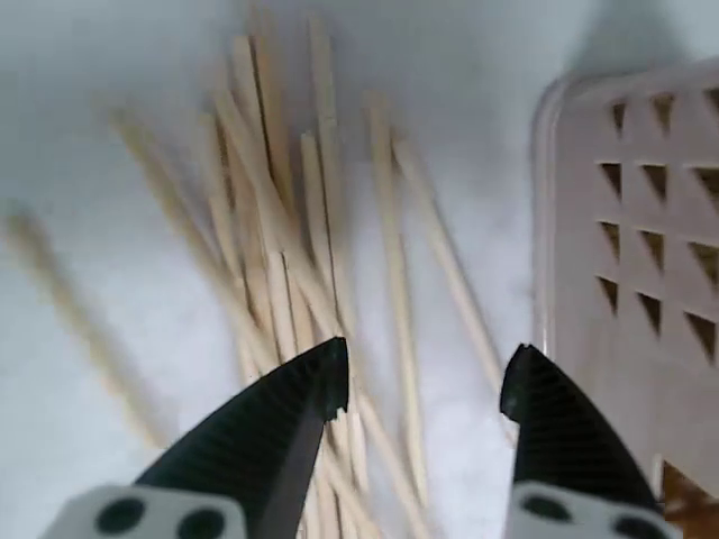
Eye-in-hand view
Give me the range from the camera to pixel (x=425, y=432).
180 millimetres.
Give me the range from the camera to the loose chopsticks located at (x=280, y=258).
157 millimetres.
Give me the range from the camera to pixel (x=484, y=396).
182 millimetres.
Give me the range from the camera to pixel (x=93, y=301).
148 millimetres.
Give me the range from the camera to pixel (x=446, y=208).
163 millimetres.
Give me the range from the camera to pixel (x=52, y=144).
137 millimetres.
